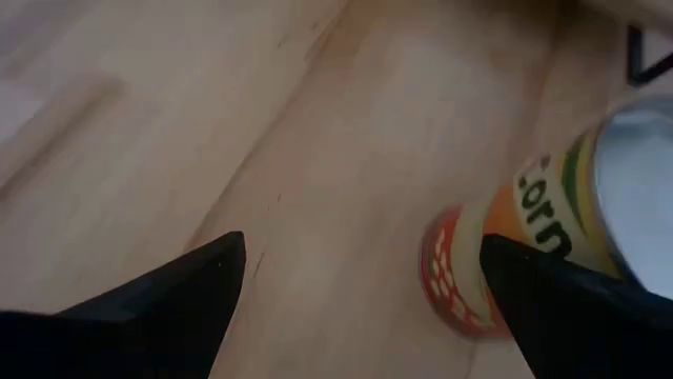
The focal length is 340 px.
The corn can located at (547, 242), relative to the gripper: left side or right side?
Right.
